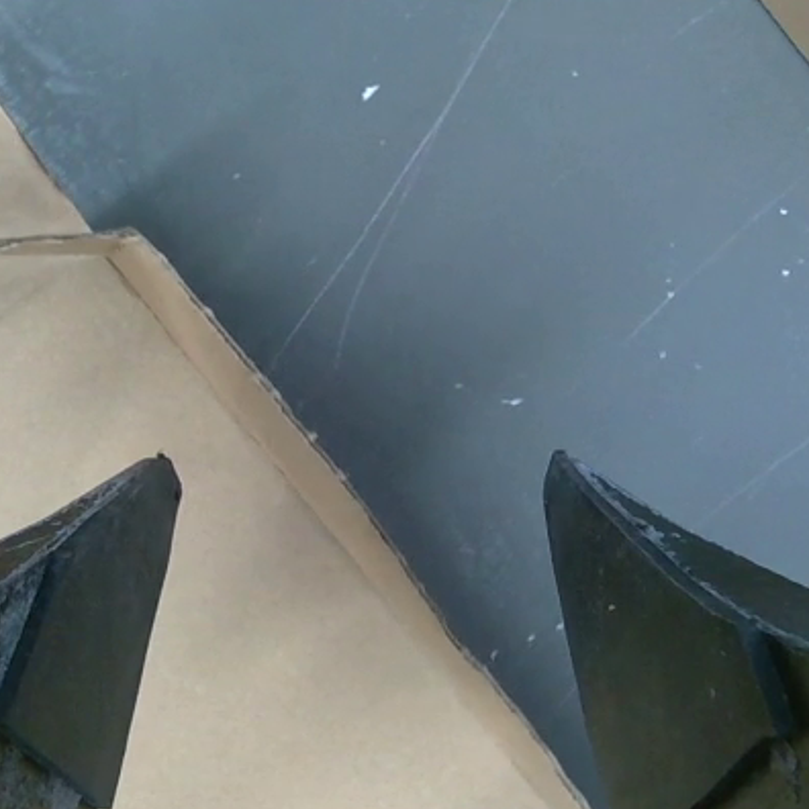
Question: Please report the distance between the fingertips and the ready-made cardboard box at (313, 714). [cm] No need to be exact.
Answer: 13

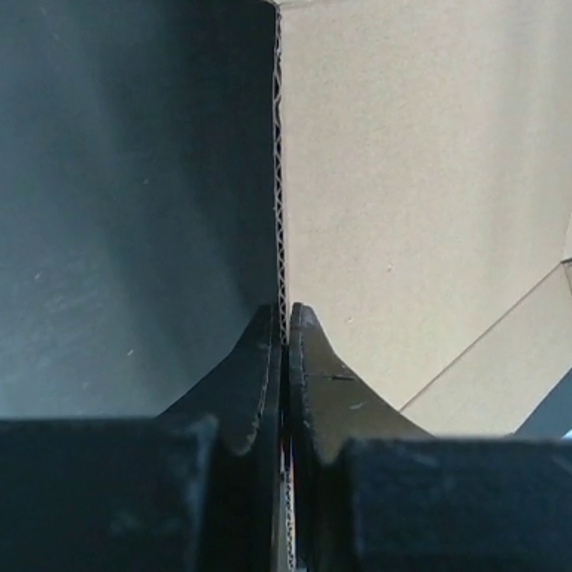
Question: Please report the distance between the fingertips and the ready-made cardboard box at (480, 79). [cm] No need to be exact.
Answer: 15

